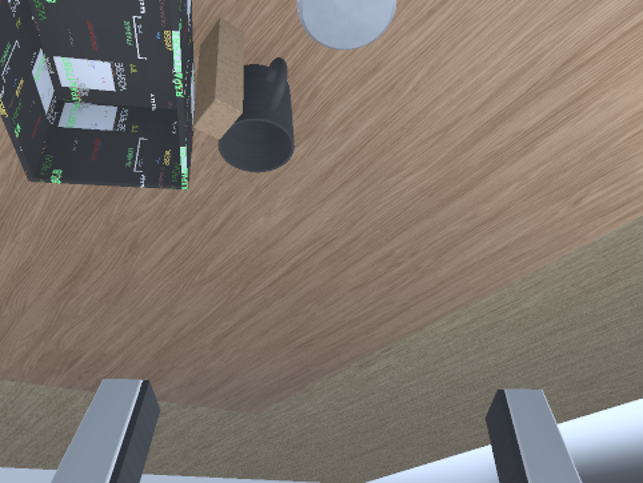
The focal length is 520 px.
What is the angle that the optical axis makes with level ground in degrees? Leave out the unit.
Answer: 34
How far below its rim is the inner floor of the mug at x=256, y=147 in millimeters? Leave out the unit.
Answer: 77
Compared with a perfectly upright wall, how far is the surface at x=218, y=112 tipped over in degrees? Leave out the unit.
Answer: 90
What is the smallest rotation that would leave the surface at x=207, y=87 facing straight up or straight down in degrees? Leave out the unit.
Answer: 90
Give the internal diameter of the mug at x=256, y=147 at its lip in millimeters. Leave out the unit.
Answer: 68
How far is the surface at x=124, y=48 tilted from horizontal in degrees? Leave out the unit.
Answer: 0
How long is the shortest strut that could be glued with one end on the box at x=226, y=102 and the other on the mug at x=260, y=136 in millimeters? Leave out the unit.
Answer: 14
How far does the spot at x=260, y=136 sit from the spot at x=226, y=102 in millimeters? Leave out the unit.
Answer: 140
